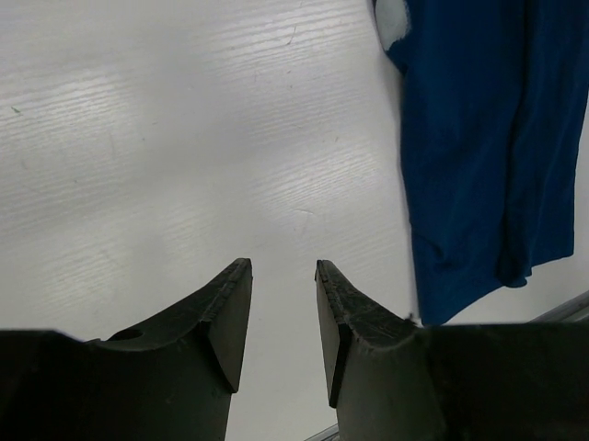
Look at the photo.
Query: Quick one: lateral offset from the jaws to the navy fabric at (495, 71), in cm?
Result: right 15.9cm
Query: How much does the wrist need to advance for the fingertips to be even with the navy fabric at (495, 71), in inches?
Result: 7.2in
